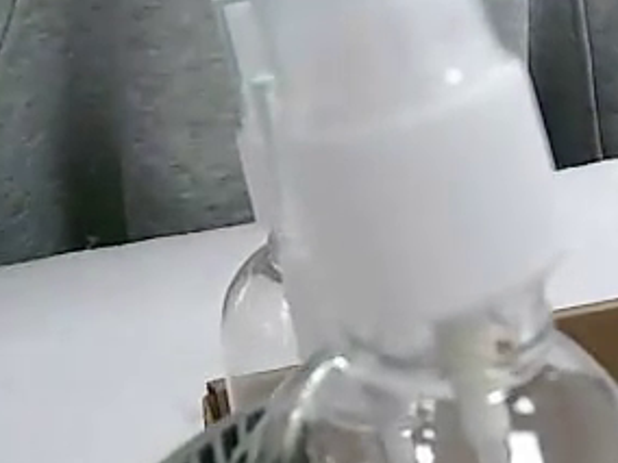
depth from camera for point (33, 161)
about 42.1 centimeters
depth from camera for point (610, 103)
about 44.3 centimeters
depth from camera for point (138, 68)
about 39.7 centimeters
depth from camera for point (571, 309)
about 24.8 centimeters
